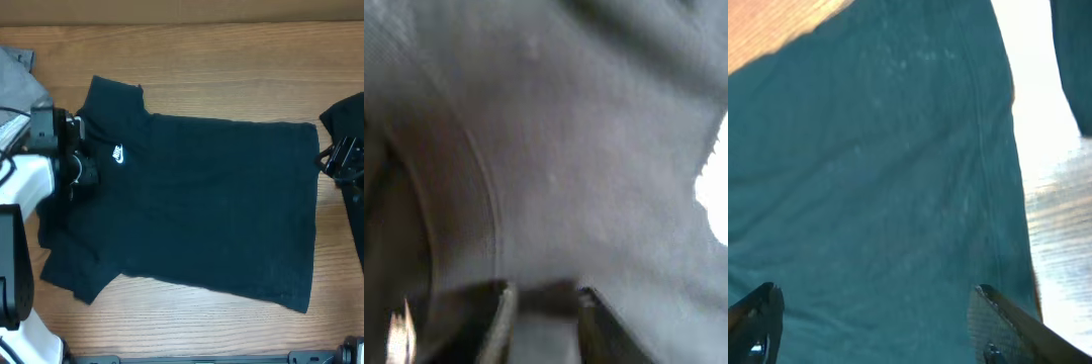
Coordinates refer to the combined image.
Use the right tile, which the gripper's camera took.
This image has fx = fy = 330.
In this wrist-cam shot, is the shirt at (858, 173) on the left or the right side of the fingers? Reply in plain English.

From what I can see, left.

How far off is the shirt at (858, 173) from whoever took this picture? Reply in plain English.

The shirt at (858, 173) sits about 279 mm away.

